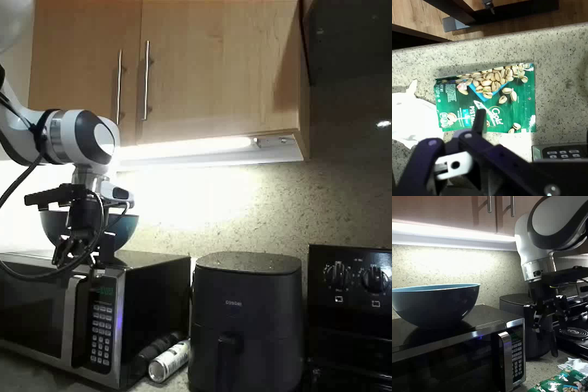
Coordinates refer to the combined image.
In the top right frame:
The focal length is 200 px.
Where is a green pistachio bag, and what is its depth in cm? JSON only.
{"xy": [516, 105], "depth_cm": 41.0}
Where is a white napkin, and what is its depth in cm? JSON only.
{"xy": [413, 119], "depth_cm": 44.6}
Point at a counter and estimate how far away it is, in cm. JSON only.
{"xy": [560, 68], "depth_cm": 39.6}
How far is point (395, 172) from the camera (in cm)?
47.4
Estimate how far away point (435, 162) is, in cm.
9.7
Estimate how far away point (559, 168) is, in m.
0.09
